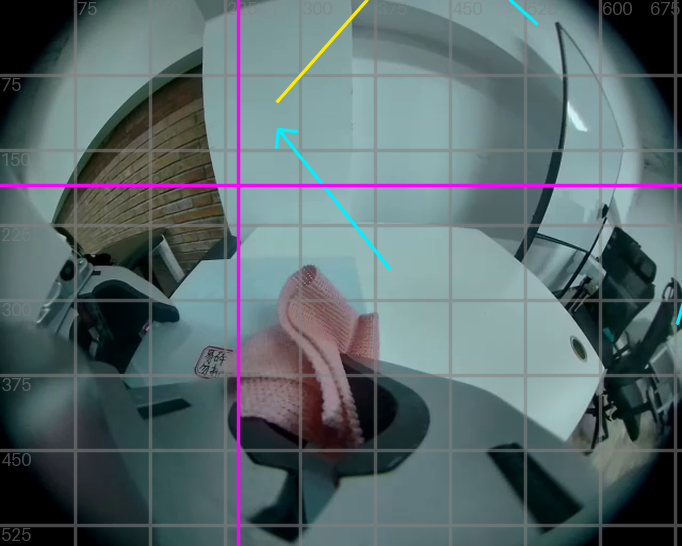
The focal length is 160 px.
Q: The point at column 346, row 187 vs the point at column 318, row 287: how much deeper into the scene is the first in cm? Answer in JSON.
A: {"result_cm": 31.8}
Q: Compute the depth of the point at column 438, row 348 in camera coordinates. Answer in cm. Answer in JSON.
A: {"result_cm": 16.9}
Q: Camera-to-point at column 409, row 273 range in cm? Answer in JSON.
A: {"result_cm": 28.7}
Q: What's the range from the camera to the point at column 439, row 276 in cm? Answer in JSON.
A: {"result_cm": 27.8}
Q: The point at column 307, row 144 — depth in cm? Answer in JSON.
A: {"result_cm": 34.3}
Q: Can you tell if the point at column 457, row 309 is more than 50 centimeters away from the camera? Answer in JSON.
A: {"result": false}
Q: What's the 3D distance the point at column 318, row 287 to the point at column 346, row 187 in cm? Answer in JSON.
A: {"result_cm": 40.6}
